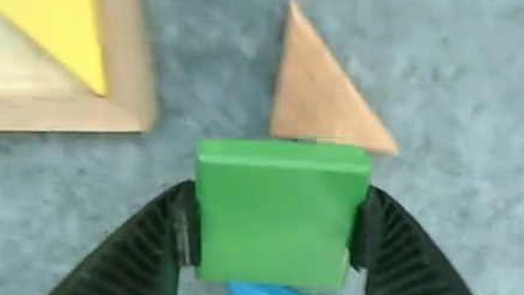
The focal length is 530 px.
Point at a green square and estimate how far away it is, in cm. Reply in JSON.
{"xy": [279, 201], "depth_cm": 11.6}
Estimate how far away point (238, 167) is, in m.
0.112
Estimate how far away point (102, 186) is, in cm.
15.4
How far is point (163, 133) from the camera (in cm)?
14.7
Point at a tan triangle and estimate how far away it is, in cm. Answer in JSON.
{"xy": [321, 106], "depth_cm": 13.4}
